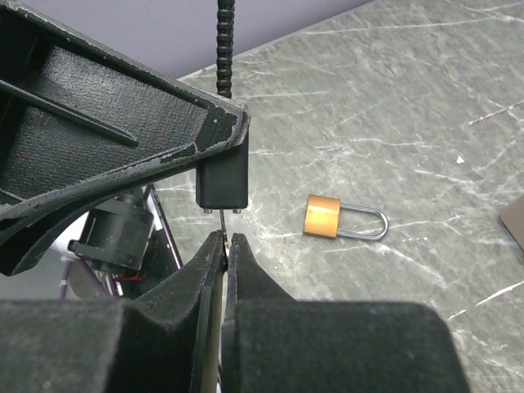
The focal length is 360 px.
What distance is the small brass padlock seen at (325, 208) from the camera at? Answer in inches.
19.5 inches
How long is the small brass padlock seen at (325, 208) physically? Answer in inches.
4.5 inches
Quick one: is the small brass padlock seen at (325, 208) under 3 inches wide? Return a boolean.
true
